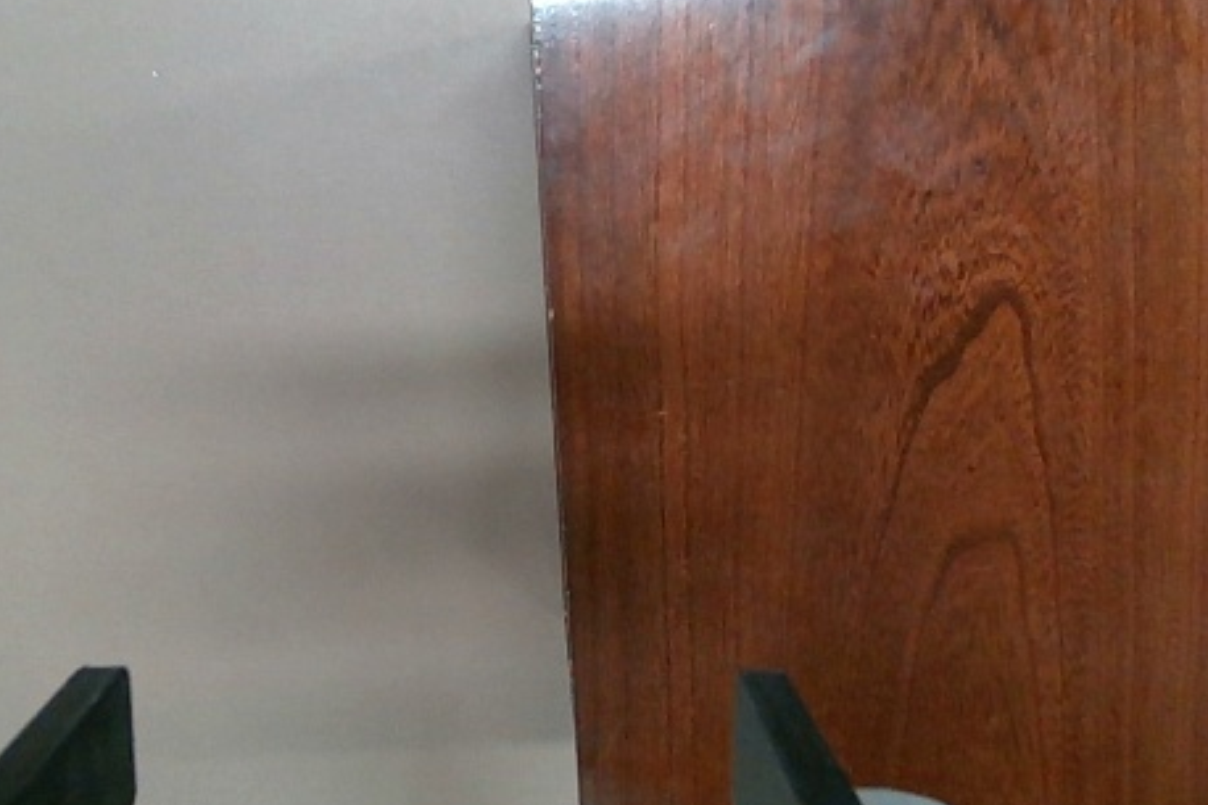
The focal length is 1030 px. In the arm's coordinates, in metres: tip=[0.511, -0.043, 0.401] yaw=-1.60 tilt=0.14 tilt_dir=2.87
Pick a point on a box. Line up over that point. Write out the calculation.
Box: at (913, 399)
Going straight down, the gripper lands at: (503, 257)
Gap right in the image ≈ 0.150 m
Gap up in the image ≈ -0.018 m
Image right, in the arm's axes = (cos(yaw), sin(yaw)) = (cos(-1.60), sin(-1.60)) = (-0.029, -1.000)
Image up, in the arm's axes = (-sin(yaw), cos(yaw)) = (1.000, -0.029)
Move = gap right × image right + gap up × image up = 0.150 × (-0.029, -1.000) + (-0.018) × (1.000, -0.029) = (-0.022, -0.149) m
Goal = tip + move = (0.511, -0.043) + (-0.022, -0.149) = (0.489, -0.192) m
Distance to move = √((-0.022)² + (-0.149)²) = 0.151 m
Lined up before the move (within 0.02 m)? 0.151 ≥ 0.02, so no
